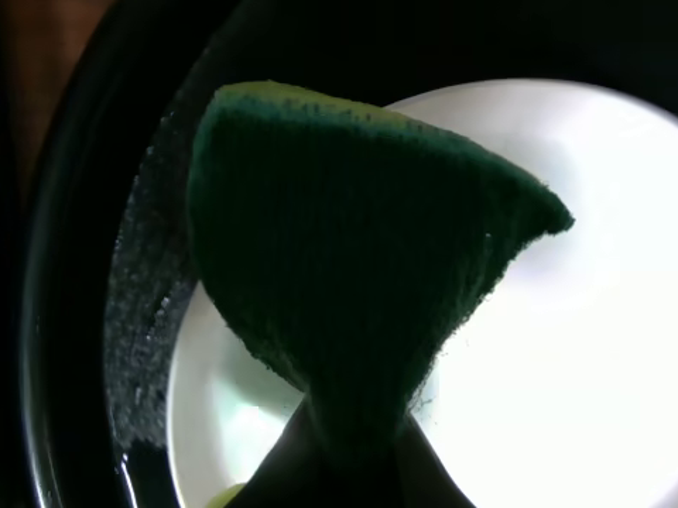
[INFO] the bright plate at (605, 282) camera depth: 0.152 m
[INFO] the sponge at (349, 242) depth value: 0.077 m
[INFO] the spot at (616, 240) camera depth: 0.149 m
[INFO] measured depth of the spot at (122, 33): 0.113 m
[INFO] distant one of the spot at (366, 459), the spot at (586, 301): The spot at (586, 301)
